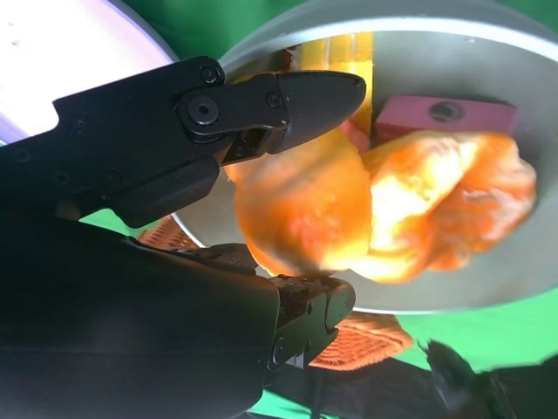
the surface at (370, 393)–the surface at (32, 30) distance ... 929 millimeters.
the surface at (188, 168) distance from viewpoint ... 78 millimeters.
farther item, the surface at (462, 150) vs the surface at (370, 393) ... The surface at (370, 393).
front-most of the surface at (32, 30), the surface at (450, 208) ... The surface at (450, 208).
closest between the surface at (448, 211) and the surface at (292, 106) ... The surface at (292, 106).
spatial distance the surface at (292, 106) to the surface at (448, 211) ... 128 millimeters.
